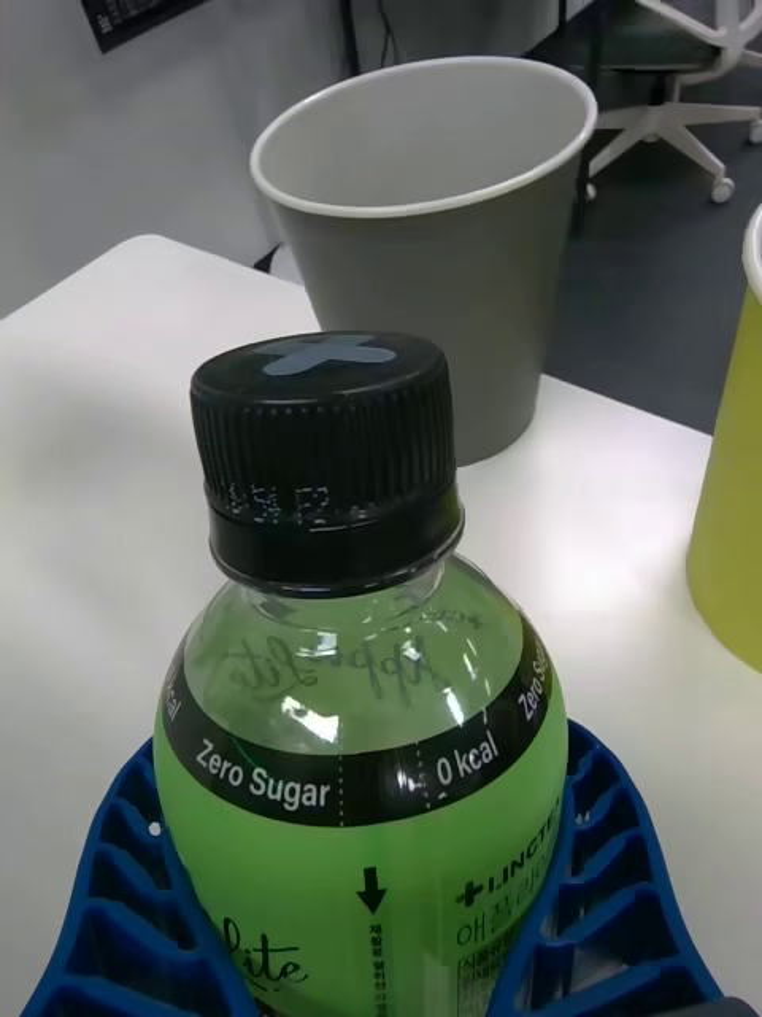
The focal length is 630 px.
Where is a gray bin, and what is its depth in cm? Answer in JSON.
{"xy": [438, 224], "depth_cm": 31.8}
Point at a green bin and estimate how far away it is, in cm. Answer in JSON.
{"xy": [734, 460], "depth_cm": 31.2}
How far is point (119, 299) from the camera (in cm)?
74.6
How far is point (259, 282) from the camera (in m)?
0.719
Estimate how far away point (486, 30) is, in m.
2.472
